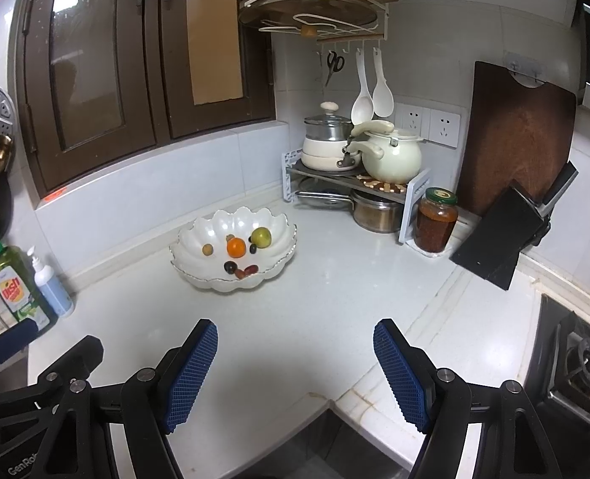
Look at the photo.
[request] How far into the scene is the white scalloped bowl seen at column 203, row 235, counting from the camera in cm? Reply in plain English.
[reply] Somewhere near 61.8 cm.
[request] How far is the green fruit seen at column 261, row 237 from me, looking through this camera in cm? Reply in plain English.
[reply] I'd say 59.5 cm.
[request] For the log: distance between the white scalloped bowl seen at column 203, row 235 and the green fruit seen at column 261, row 237 in cm? Reply in plain English.
[reply] Roughly 15.2 cm.
[request] which one is more distant the spot at column 167, row 325 or the spot at column 113, row 253
Reply in plain English.
[reply] The spot at column 113, row 253, I'd say.
